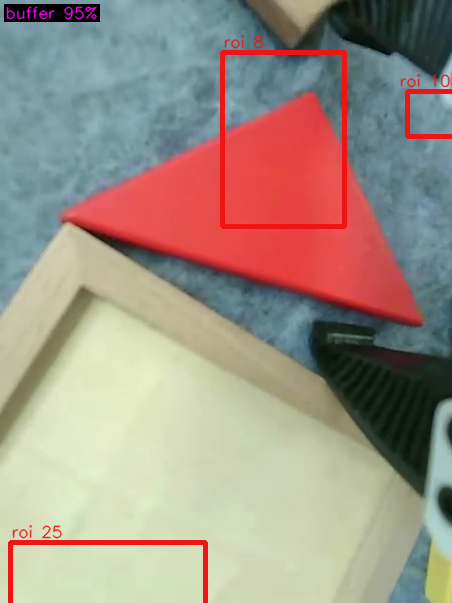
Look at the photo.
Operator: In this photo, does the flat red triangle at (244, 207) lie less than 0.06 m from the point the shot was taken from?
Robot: No
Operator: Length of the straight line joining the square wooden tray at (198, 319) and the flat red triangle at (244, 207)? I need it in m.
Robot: Around 0.029 m.
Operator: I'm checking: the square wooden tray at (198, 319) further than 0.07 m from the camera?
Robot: Yes
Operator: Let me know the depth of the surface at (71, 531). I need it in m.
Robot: Depth: 0.096 m.
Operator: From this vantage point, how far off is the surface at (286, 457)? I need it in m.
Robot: It's roughly 0.112 m from the lens.
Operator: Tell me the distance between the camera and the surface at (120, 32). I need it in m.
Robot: Depth: 0.095 m.
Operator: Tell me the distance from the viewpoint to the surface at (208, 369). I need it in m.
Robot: It's about 0.105 m away.
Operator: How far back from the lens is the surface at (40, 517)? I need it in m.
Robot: It's 0.093 m away.
